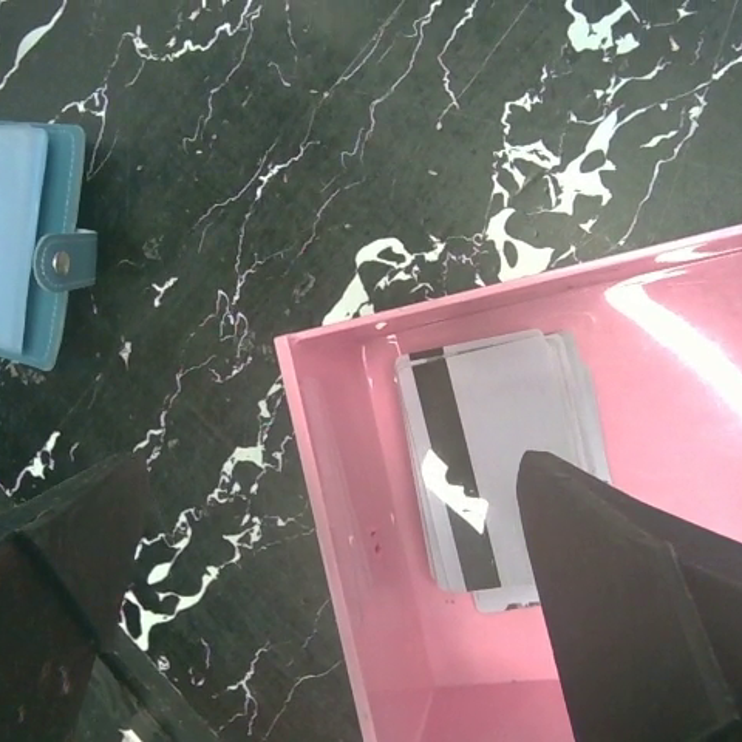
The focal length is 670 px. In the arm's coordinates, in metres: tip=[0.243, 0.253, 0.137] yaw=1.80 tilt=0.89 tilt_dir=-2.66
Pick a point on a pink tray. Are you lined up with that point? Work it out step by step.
Pink tray: pixel (333, 466)
Where the gripper would land if lowered straight down: (399, 418)
Gap right in the picture: about -0.012 m
Gap up in the picture: about -0.012 m
Picture right, in the arm's axes = (cos(yaw), sin(yaw)) = (cos(1.80), sin(1.80)) = (-0.227, 0.974)
Picture up, in the arm's axes = (-sin(yaw), cos(yaw)) = (-0.974, -0.227)
Move = gap right * picture right + gap up * picture up = -0.012 * (-0.227, 0.974) + (-0.012) * (-0.974, -0.227) = (0.014, -0.009) m
New position = tip + move = (0.243, 0.253) + (0.014, -0.009) = (0.257, 0.244) m
Length of the move = sqrt(0.014^2 + (-0.009)^2) = 0.017 m
Lined up (within 0.02 m)? 0.017 < 0.02, so yes
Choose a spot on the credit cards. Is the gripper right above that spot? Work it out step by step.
Credit cards: pixel (495, 455)
Where the gripper would land if lowered straight down: (399, 418)
Gap right in the picture: about 0.036 m
Gap up in the picture: about -0.014 m
Picture right, in the arm's axes = (cos(yaw), sin(yaw)) = (cos(1.80), sin(1.80)) = (-0.227, 0.974)
Picture up, in the arm's axes = (-sin(yaw), cos(yaw)) = (-0.974, -0.227)
Move = gap right * picture right + gap up * picture up = 0.036 * (-0.227, 0.974) + (-0.014) * (-0.974, -0.227) = (0.005, 0.038) m
New position = tip + move = (0.243, 0.253) + (0.005, 0.038) = (0.248, 0.291) m
Length of the move = sqrt(0.005^2 + 0.038^2) = 0.038 m
Lined up (within 0.02 m)? 0.038 >= 0.02, so no
